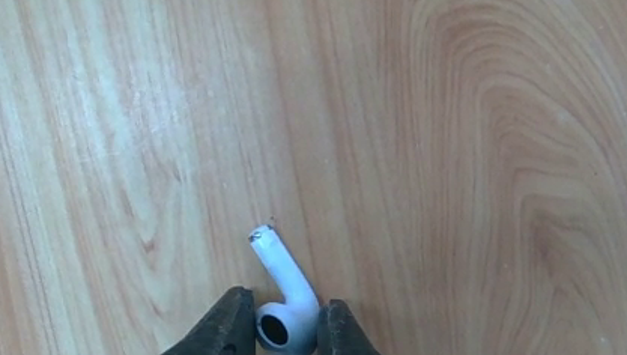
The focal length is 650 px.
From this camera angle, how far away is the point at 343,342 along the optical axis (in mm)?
108

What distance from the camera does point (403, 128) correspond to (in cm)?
15.4

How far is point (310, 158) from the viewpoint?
0.153 m

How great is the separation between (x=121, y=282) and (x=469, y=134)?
89 millimetres

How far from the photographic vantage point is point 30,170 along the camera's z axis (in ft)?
0.497

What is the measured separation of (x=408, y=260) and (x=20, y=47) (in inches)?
4.09

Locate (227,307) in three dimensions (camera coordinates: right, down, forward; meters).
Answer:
(-0.018, 0.027, 0.131)

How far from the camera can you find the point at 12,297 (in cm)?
15.0

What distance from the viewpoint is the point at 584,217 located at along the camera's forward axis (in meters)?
0.154

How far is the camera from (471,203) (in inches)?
6.03

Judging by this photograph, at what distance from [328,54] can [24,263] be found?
8.7 centimetres

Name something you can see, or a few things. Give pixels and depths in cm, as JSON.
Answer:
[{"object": "table", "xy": [585, 100], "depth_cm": 15.5}]

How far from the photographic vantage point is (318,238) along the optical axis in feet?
0.499

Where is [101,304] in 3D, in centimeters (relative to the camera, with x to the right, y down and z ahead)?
(-5.0, 3.0, 15.1)

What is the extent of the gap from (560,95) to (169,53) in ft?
0.304
